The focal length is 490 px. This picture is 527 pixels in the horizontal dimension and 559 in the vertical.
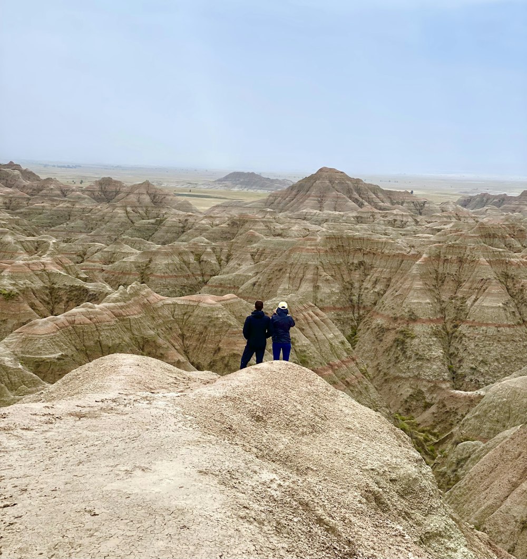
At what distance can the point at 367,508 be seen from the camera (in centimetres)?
1046

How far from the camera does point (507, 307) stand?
57.0 m

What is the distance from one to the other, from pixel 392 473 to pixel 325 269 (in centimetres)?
5836

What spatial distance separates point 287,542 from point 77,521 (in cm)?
342

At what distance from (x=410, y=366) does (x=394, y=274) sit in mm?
16665

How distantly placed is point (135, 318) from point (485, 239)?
5727cm

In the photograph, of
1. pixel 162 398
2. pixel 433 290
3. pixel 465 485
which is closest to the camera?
pixel 162 398

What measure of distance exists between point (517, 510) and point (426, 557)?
14251 mm

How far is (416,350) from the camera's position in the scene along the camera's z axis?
5500 cm

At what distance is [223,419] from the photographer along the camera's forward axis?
12031mm

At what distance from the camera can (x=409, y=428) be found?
147 ft

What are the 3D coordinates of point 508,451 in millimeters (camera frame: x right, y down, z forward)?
(12542, 8816, 25172)

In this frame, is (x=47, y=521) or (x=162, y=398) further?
(x=162, y=398)

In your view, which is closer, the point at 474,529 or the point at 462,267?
the point at 474,529

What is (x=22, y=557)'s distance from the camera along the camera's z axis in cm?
684

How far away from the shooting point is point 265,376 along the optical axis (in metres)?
14.9

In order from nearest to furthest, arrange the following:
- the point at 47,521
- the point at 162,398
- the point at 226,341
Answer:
the point at 47,521, the point at 162,398, the point at 226,341

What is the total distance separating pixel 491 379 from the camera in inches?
2045

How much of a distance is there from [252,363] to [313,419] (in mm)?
24020

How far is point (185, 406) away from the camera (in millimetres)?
12484

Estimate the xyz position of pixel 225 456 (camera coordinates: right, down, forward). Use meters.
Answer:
(-0.78, 3.69, 10.23)

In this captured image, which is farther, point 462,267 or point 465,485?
point 462,267

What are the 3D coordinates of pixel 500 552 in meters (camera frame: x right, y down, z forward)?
(7.02, 8.08, 14.52)
